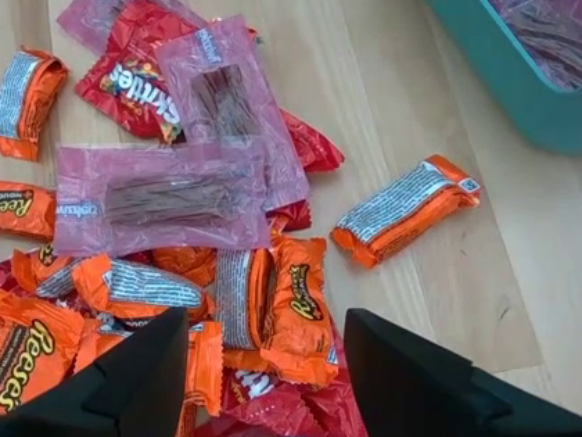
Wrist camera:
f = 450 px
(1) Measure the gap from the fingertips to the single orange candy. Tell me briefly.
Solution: Distance from the claw tips to the single orange candy is estimated at 14.7 centimetres.
